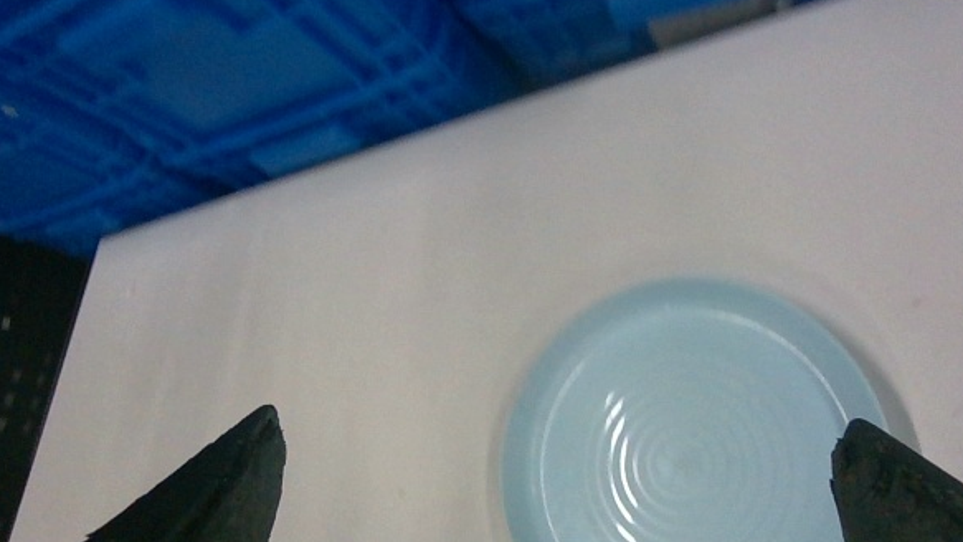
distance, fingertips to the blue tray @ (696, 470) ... 24 cm
